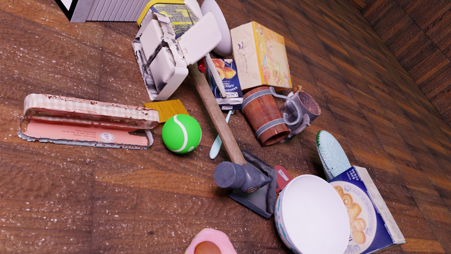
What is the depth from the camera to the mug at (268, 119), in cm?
70.9
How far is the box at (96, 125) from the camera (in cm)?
45.7
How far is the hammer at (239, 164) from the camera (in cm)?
60.0
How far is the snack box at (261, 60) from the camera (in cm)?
80.4
